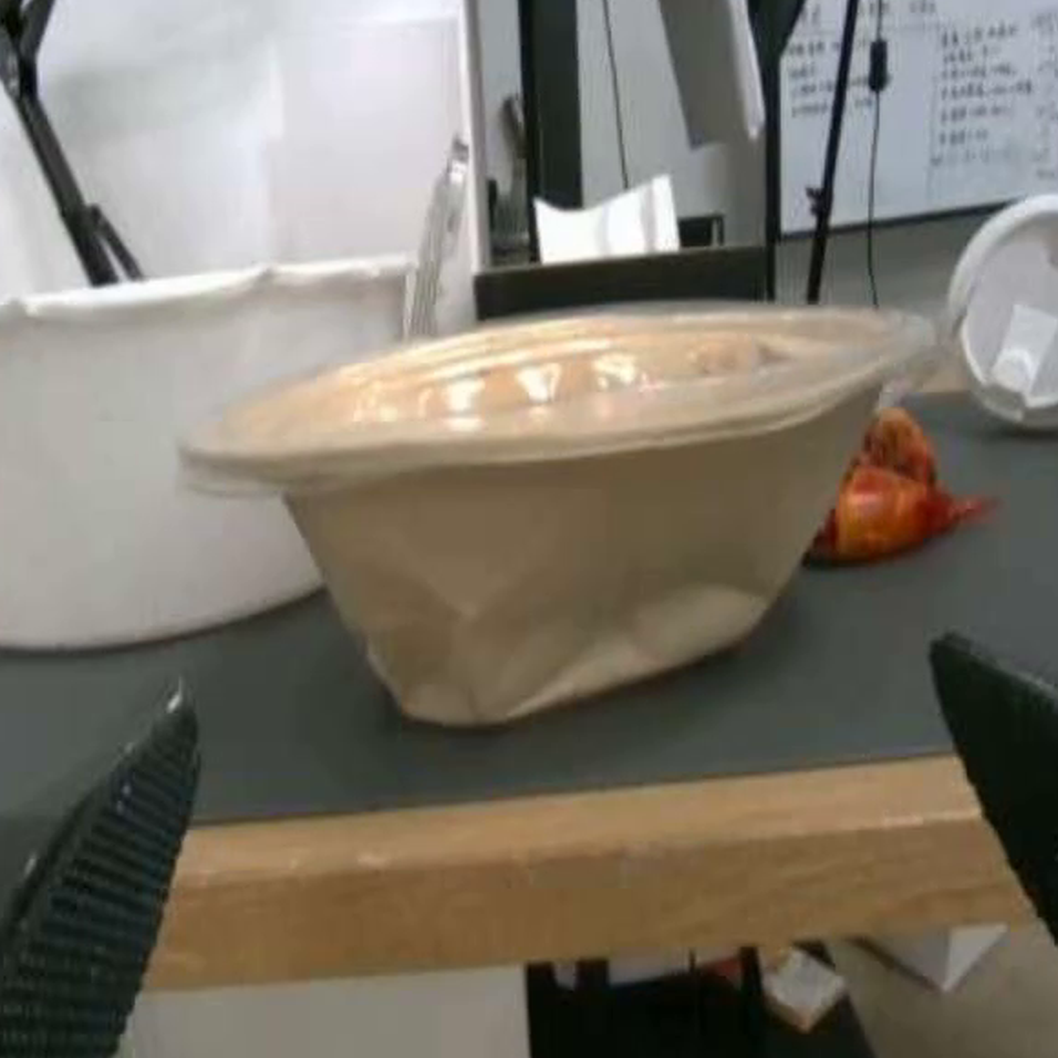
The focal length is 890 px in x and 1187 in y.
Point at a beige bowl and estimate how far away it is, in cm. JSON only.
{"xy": [529, 549], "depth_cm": 20.0}
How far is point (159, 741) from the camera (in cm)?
10.7
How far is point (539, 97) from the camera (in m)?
0.880
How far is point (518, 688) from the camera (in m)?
0.226
